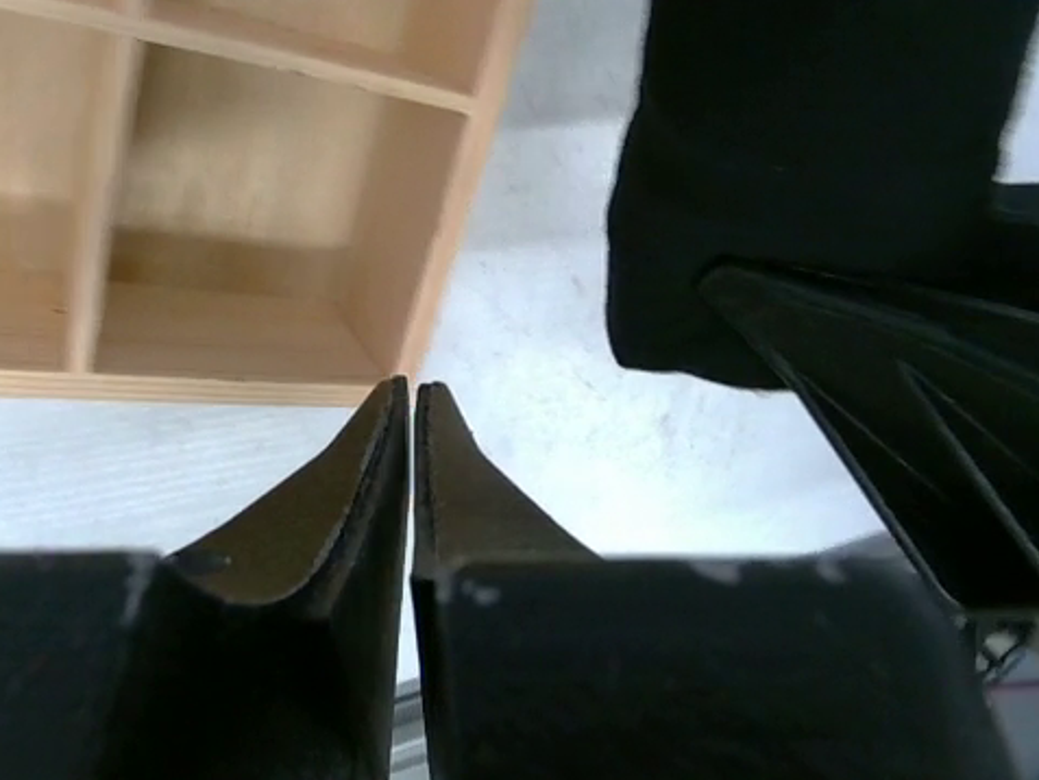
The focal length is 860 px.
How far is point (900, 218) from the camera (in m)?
0.136
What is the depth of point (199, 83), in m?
0.217
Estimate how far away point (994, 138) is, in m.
0.133
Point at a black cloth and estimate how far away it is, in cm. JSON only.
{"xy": [846, 1], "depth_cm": 11.2}
